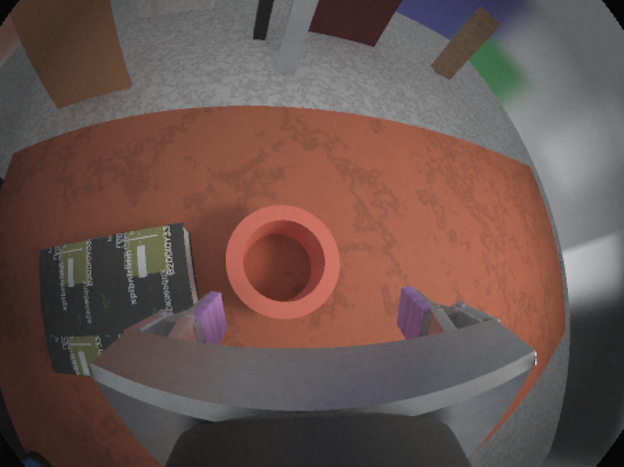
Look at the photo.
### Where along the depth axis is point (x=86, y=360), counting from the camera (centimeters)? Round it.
13

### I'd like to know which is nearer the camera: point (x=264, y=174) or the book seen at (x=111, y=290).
book seen at (x=111, y=290)

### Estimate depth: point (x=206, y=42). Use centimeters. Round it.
119

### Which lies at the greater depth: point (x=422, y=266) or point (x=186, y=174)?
point (x=422, y=266)

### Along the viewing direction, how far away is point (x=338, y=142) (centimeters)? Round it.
33

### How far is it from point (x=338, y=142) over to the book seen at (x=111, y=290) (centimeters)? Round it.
35

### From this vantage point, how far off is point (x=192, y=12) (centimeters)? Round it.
129

